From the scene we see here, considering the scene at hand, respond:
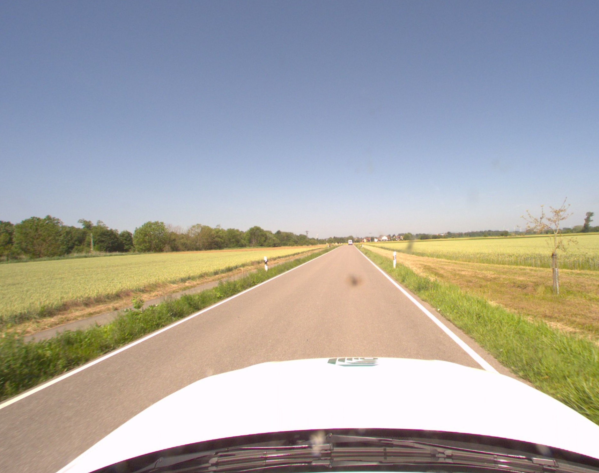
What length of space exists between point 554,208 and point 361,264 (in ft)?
41.5

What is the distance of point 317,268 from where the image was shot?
65.6ft

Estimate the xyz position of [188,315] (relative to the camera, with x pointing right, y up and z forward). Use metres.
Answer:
(-2.65, -1.93, 8.17)

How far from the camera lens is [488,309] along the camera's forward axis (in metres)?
5.43

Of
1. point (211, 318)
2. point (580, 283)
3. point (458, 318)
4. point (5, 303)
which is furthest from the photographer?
point (5, 303)

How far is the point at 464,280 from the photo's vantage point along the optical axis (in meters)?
14.8

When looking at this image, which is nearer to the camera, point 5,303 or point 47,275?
point 5,303

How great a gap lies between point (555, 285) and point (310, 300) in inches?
359

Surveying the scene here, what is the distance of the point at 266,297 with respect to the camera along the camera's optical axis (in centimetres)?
956

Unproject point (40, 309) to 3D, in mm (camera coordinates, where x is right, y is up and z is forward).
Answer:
(-7784, -2221, 10883)

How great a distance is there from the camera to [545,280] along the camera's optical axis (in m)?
12.7

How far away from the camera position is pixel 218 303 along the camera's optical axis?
9.33m

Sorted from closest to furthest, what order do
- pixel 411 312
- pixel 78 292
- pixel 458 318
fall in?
pixel 458 318, pixel 411 312, pixel 78 292

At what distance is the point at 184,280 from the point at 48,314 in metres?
7.85

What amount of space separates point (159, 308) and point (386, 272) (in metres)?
10.4

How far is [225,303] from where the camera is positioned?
9.26 m

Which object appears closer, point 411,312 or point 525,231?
point 411,312

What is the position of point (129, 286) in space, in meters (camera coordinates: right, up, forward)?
(-7.55, -2.24, 15.49)

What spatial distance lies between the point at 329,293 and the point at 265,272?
289 inches

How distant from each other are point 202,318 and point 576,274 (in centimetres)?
1723

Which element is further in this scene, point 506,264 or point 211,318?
point 506,264

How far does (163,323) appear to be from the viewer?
7367 millimetres

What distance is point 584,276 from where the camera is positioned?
42.1 ft
